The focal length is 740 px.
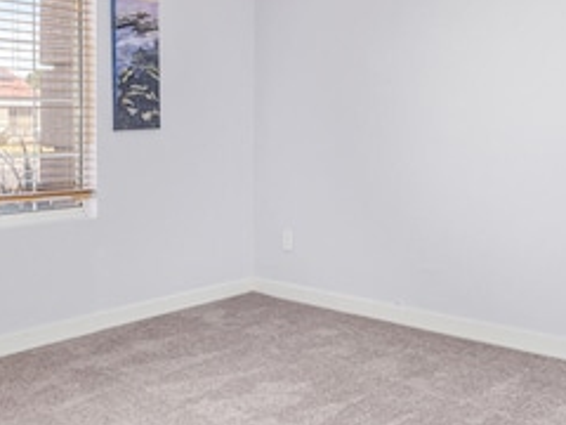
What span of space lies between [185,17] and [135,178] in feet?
3.37

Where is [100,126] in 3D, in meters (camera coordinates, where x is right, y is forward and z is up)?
(-1.00, 3.91, 0.47)

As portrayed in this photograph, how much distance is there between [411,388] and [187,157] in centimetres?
190

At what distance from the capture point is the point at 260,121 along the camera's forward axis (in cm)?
486

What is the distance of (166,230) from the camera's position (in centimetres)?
434

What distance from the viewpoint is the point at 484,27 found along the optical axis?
3884 mm

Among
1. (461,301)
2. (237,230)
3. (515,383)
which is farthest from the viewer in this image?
(237,230)

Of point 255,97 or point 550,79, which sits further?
point 255,97

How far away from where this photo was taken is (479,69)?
12.9 feet

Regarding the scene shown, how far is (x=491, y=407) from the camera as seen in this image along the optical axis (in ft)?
10.3

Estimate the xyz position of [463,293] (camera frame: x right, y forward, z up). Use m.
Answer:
(0.93, 4.10, -0.41)

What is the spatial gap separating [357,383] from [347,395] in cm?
15

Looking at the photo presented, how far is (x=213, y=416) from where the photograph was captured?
2.93m

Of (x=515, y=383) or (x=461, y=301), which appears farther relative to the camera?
(x=461, y=301)

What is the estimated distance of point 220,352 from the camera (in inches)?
146

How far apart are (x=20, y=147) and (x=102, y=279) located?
0.85m

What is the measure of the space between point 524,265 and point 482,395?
2.86 feet

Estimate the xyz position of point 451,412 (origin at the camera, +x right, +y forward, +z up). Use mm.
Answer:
(636, 3083, -755)

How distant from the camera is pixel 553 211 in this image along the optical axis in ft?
12.4

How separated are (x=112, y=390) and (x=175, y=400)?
0.29m

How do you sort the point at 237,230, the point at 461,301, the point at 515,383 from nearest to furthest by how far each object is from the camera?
the point at 515,383
the point at 461,301
the point at 237,230

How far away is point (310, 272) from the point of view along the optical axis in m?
4.73
